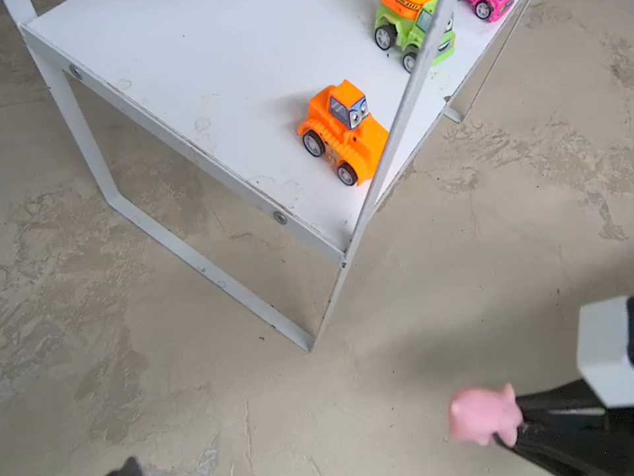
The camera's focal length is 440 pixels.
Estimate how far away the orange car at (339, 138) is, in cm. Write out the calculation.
True span ≈ 3.4 cm
Opposite edges: (314, 156), (373, 116)
Span in pixels = √((373 − 314)² + (156 − 116)²) = 71 px
Distance = focal length × true span ÷ span in pixels = 440 × 3.4 ÷ 71 = 21.1 cm
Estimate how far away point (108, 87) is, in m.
0.220
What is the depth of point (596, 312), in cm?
18.1
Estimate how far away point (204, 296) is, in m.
0.351
